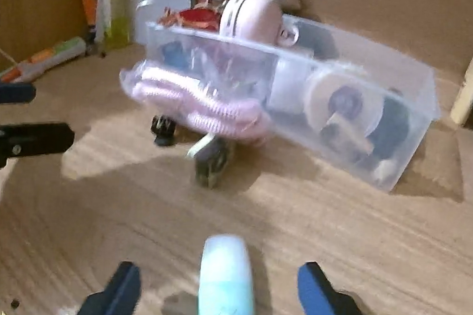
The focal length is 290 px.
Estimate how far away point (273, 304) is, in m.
0.132
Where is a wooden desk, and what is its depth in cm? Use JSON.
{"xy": [362, 267], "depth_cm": 14.7}
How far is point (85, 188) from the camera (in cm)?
18.4
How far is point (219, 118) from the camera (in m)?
0.175
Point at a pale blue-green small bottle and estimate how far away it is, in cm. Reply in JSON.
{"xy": [227, 314], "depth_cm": 11.5}
